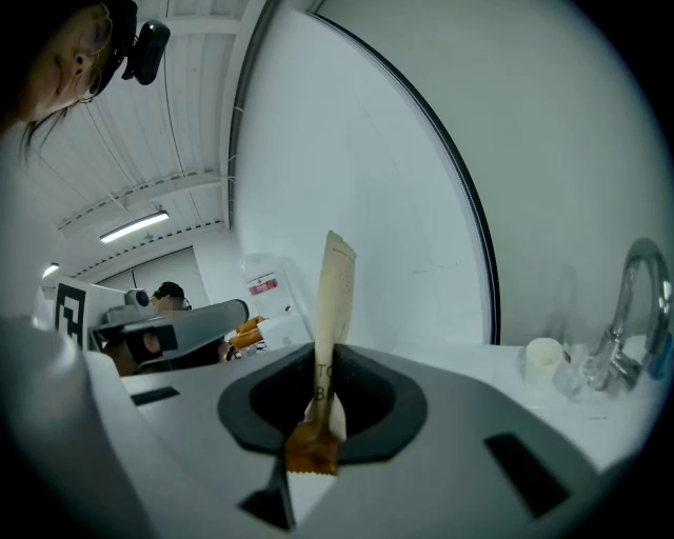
- is point (x=279, y=192) behind point (x=302, y=187) depth-wise
- Yep.
- I'd like the distance from the camera to point (x=223, y=226). Roughly is fine. Reply in plain English.
- Estimated at 3004 mm.
- How far off is point (x=421, y=293) from whoever took this picture? Roughly is fine. Reply in plain English.
- It's roughly 365 mm from the lens.
- Compute the depth of point (x=380, y=132) in camera coordinates. Roughly is fine. Reply in plain English.
- Close to 312 mm.
- I'd like the distance from the camera to point (x=283, y=315). Roughly is fine. Reply in plain English.
- Depth: 987 mm.
